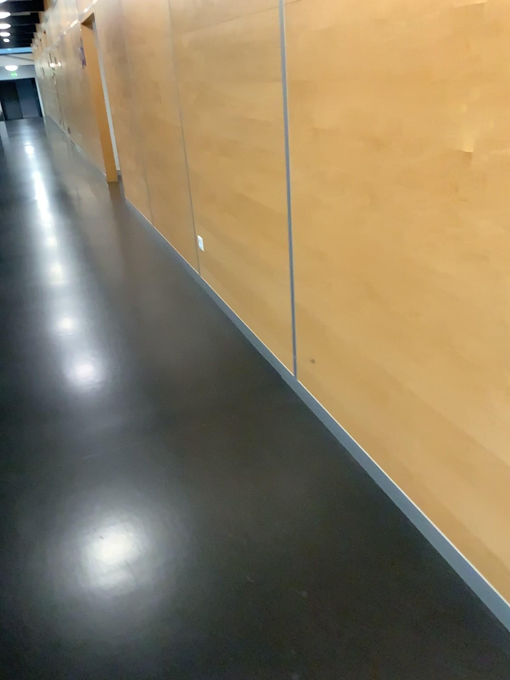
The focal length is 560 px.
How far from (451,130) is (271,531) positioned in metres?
1.31

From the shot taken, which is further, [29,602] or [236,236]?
[236,236]

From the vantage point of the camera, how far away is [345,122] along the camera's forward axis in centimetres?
173

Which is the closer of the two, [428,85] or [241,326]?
[428,85]

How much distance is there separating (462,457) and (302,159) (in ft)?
3.84

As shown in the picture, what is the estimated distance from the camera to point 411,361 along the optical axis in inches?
65.3

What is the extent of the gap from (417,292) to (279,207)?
961mm

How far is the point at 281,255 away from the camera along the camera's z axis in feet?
8.02

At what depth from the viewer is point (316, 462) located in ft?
7.09

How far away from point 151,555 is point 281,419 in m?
0.86

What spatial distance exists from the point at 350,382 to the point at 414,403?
40 centimetres

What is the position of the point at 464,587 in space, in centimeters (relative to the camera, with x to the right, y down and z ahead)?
(59, 72, 159)

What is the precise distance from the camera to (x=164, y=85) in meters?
3.76

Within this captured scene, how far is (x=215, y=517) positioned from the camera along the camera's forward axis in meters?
1.92

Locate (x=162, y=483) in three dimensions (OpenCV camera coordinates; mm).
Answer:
(-342, 562, 2100)

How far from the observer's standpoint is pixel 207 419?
97.6 inches

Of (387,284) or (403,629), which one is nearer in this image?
(403,629)

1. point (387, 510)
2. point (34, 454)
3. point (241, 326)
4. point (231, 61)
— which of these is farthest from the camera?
point (241, 326)

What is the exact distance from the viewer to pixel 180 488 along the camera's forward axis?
207 centimetres

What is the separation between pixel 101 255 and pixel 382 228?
366 centimetres

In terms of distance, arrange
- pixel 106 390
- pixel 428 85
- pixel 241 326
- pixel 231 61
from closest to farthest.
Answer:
pixel 428 85, pixel 231 61, pixel 106 390, pixel 241 326

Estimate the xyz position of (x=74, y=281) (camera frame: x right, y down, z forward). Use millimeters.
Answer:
(-1363, -387, 4277)

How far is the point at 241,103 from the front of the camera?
252 centimetres
